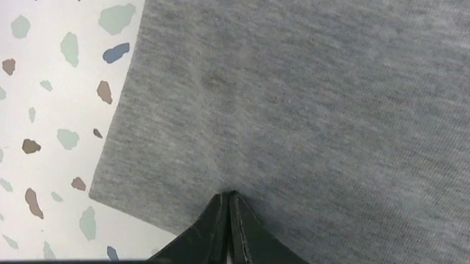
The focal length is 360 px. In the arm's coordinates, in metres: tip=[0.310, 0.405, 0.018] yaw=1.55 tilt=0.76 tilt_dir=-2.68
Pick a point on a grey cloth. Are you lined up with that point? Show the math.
Grey cloth: pixel (323, 77)
Where the gripper would land if lowered vertically: (232, 199)
Offset right in the image ≈ 0.037 m
Offset up in the image ≈ 0.051 m
Image right, in the arm's axes = (cos(yaw), sin(yaw)) = (cos(1.55), sin(1.55)) = (0.021, 1.000)
Image up, in the arm's axes = (-sin(yaw), cos(yaw)) = (-1.000, 0.021)
Move = offset right · image right + offset up · image up = 0.037 · (0.021, 1.000) + 0.051 · (-1.000, 0.021) = (-0.050, 0.038) m
Goal = tip + move = (0.310, 0.405) + (-0.050, 0.038) = (0.260, 0.443) m
Distance to move = √((-0.050)² + 0.038²) = 0.063 m
Lined up (within 0.02 m)? 0.063 ≥ 0.02, so no
